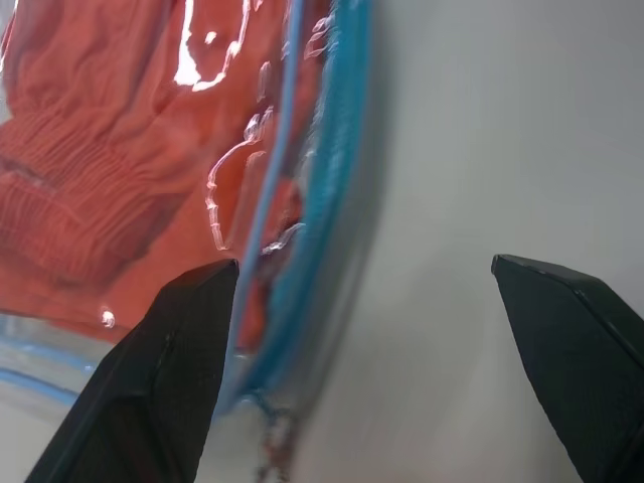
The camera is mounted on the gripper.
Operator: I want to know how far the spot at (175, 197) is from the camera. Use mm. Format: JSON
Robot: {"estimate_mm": 140}
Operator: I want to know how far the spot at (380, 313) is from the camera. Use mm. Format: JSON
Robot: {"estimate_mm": 131}
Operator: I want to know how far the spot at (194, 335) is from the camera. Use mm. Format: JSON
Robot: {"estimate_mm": 71}
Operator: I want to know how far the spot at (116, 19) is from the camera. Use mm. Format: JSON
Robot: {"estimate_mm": 158}
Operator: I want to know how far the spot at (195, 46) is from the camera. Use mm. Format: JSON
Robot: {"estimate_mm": 145}
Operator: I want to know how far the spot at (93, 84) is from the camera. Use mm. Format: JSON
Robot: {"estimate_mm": 159}
